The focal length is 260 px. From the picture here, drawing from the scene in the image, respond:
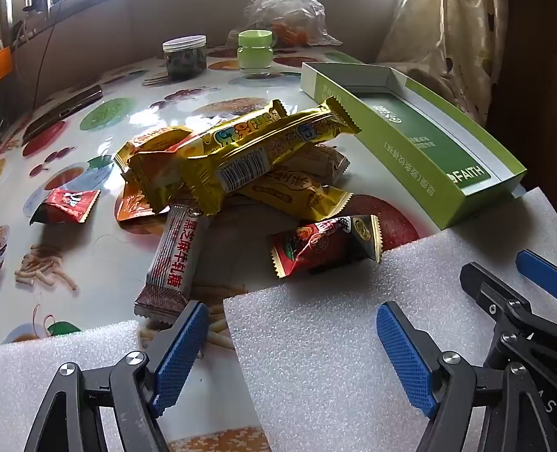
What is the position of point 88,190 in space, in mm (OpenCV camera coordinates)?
(-158, -31, 172)

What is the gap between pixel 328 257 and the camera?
12.8 cm

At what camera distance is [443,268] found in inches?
5.21

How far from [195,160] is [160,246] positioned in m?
0.049

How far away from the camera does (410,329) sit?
81 mm

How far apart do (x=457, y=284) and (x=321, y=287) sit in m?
0.086

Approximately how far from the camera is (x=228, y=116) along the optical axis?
0.241m

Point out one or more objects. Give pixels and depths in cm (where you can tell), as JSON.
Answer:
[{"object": "dark jar", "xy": [184, 57], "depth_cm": 31.8}, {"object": "small red packet", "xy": [66, 204]}, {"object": "plastic bag", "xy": [288, 9]}, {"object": "phone", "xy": [64, 112]}, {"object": "green-lidded jar", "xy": [255, 51], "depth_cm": 31.5}]

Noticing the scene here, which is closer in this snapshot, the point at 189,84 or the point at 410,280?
the point at 410,280

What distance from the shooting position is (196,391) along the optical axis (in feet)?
0.312

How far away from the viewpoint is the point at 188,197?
140mm

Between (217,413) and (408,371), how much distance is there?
0.081 meters

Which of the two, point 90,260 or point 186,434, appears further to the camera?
point 90,260

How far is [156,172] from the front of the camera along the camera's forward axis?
13.4cm

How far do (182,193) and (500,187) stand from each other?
236 millimetres

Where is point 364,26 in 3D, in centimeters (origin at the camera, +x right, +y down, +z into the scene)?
(24.7, -60.3, 57.6)

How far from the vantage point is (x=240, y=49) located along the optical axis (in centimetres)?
31.7
